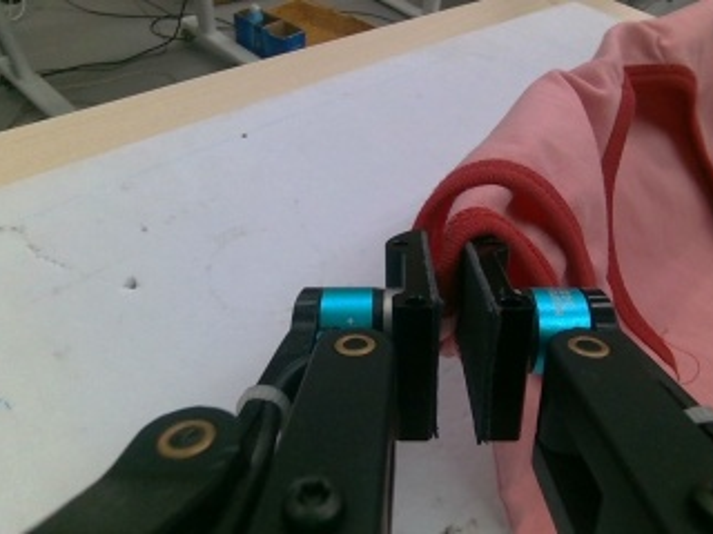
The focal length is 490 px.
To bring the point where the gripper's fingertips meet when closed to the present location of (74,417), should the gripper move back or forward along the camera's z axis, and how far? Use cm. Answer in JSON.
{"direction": "forward", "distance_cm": 5.7}

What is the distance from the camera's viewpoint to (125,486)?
53mm

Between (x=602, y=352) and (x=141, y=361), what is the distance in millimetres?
165

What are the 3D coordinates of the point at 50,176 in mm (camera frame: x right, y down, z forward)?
(-149, -44, 250)

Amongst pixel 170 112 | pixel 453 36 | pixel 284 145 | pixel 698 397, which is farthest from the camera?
pixel 453 36

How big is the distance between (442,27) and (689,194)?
0.944 ft

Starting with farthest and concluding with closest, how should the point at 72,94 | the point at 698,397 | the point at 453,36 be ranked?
the point at 72,94, the point at 453,36, the point at 698,397

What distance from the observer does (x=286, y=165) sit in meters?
0.269

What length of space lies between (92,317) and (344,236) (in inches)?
4.28

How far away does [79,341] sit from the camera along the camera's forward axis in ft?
0.618

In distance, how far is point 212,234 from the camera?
23.0cm

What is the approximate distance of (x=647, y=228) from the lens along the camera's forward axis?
0.718 feet

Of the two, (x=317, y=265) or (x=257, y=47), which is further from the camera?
(x=257, y=47)

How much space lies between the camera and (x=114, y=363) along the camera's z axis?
0.183m

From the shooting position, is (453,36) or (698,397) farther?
(453,36)

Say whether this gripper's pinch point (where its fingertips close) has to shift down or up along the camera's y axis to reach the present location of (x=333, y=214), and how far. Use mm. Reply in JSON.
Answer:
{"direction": "up", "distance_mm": 34}

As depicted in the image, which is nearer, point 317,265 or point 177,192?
point 317,265

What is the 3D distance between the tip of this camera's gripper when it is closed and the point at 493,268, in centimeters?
2.3

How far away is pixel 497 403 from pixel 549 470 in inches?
0.54

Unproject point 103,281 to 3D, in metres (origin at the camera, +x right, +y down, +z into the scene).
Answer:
(-0.103, 0.006, 0.208)

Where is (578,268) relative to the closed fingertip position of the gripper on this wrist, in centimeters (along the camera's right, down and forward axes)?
(4.0, -0.7, 1.3)

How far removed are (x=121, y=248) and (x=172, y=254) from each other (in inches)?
0.88

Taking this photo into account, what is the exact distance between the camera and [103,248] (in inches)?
8.69

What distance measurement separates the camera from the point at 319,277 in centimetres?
21.6

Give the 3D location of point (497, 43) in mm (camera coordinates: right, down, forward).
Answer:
(122, -193, 405)

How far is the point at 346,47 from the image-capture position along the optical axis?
400mm

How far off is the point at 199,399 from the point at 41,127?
206 mm
